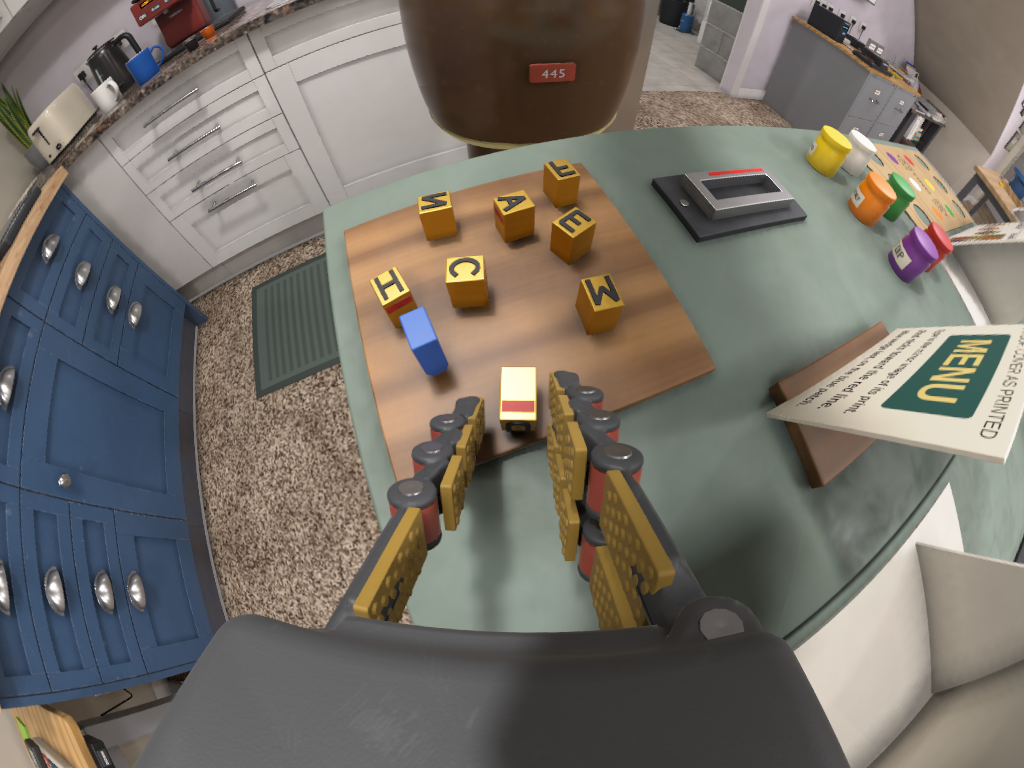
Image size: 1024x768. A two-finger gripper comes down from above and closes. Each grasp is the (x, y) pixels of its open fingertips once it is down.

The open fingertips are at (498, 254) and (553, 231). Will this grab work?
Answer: No

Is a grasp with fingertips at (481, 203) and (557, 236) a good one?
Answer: No

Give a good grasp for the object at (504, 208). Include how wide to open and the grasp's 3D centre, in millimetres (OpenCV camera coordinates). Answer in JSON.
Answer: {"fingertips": [[483, 233], [543, 214]], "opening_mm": 45, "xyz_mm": [1, -109, 246]}

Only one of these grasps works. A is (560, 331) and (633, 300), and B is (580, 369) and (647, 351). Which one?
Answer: A

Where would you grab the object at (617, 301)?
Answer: [[553, 325], [631, 294]]

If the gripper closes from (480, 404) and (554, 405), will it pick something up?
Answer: Yes

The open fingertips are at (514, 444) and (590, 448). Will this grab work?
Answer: No

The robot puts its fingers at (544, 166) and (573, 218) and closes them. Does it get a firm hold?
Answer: Yes

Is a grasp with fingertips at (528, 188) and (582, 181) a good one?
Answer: Yes

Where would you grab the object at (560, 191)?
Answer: [[535, 197], [583, 184]]

